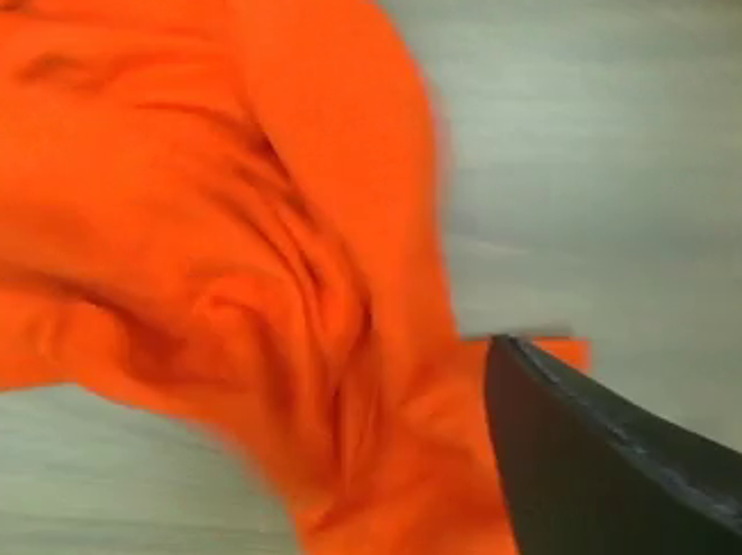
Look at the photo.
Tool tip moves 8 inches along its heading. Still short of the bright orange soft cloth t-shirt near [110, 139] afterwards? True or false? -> false
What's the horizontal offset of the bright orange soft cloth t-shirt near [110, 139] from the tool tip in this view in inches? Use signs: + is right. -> -1.7
